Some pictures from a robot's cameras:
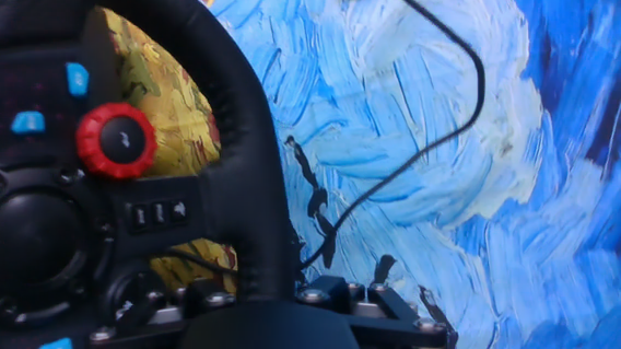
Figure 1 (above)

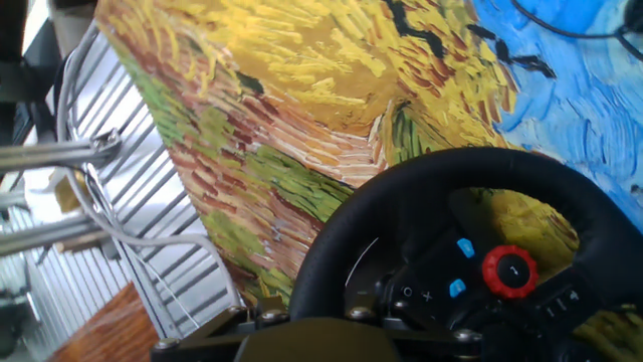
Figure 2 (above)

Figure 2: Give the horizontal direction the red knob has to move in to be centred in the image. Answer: left
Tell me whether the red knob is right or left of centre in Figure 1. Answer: left
